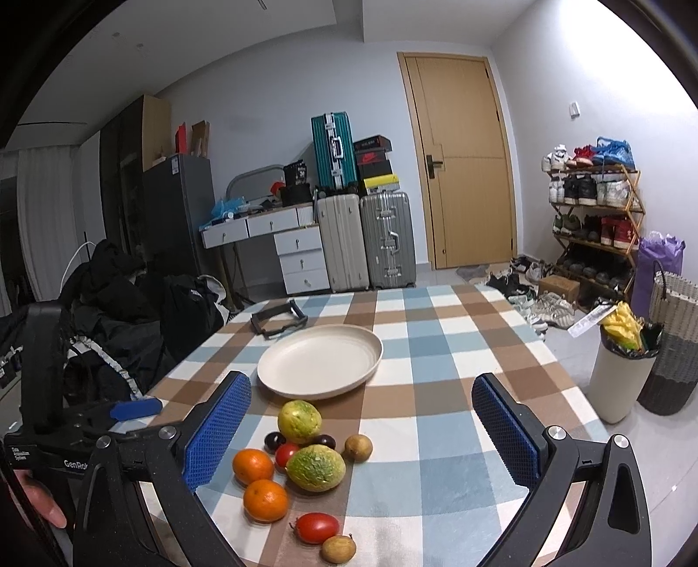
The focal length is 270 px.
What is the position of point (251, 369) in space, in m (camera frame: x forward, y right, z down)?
(0.459, -0.206, 0.128)

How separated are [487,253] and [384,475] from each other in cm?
286.5

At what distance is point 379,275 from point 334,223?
21.95 inches

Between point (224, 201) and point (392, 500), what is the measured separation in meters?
2.81

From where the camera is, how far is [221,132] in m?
2.12

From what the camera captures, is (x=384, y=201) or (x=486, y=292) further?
(x=384, y=201)

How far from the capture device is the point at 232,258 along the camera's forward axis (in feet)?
7.99

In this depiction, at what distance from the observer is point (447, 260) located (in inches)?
105.99

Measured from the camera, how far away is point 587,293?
1.29 meters

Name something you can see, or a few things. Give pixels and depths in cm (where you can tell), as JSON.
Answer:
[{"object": "shoe rack", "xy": [593, 218]}, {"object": "door", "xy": [458, 162], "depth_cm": 230.8}, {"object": "waste bin", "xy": [620, 375]}, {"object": "woven basket", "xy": [672, 349]}, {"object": "cream plate", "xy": [321, 362], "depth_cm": 45.3}, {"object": "mottled green fruit", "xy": [315, 468], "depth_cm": 20.7}]

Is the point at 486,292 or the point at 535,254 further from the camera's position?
the point at 535,254

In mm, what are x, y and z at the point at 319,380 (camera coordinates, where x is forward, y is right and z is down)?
(407, -66, 124)

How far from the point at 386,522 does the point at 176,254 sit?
8.527 ft

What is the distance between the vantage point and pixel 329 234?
205.8 cm

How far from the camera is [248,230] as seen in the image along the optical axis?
2024mm

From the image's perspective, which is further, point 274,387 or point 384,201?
point 384,201

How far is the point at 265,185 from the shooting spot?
7.634 feet

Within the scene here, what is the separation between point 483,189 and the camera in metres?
2.40
